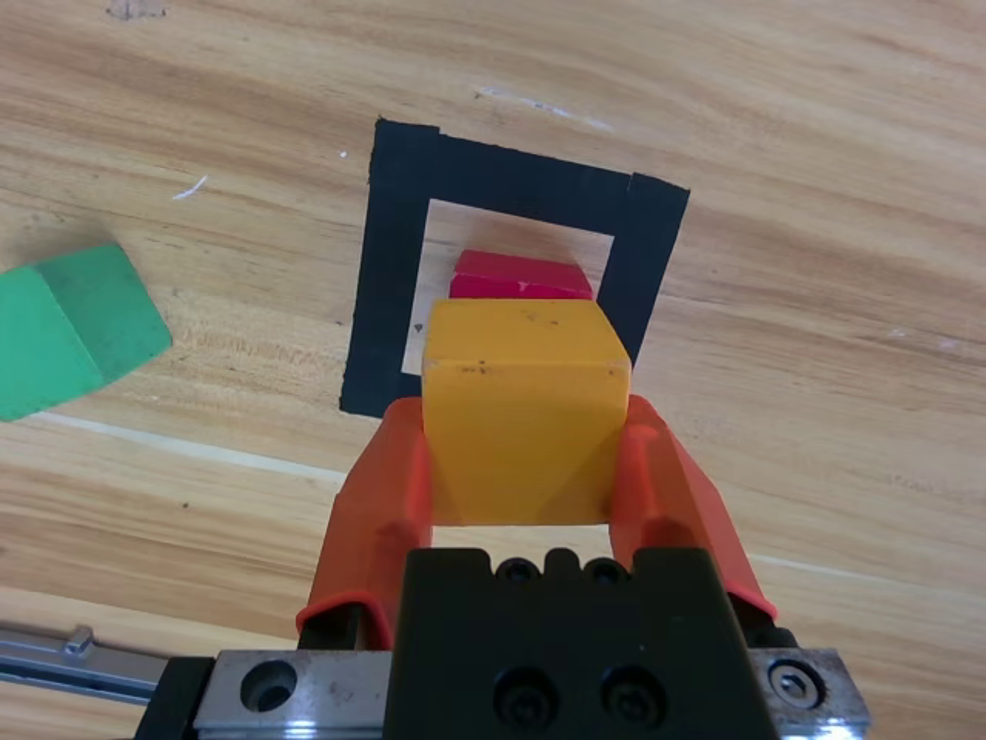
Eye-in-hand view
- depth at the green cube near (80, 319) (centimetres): 18.0
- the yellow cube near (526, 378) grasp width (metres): 0.041
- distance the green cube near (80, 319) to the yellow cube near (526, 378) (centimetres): 14.5
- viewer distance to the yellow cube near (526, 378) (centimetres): 11.8
